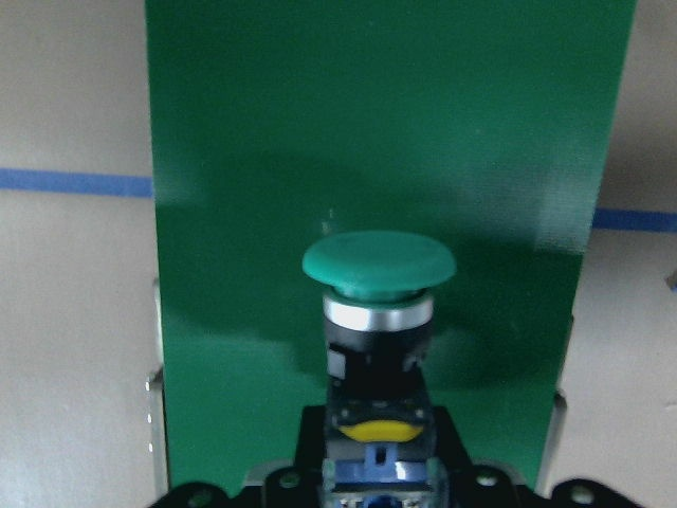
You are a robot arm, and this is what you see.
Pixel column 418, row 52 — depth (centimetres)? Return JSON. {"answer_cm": 15.7}
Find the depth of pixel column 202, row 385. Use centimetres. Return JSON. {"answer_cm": 18.7}
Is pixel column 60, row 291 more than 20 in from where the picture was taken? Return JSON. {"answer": false}
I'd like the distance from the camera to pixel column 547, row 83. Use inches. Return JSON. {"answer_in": 6.3}
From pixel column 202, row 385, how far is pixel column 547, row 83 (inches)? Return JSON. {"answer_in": 6.4}
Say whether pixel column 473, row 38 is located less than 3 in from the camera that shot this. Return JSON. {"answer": false}
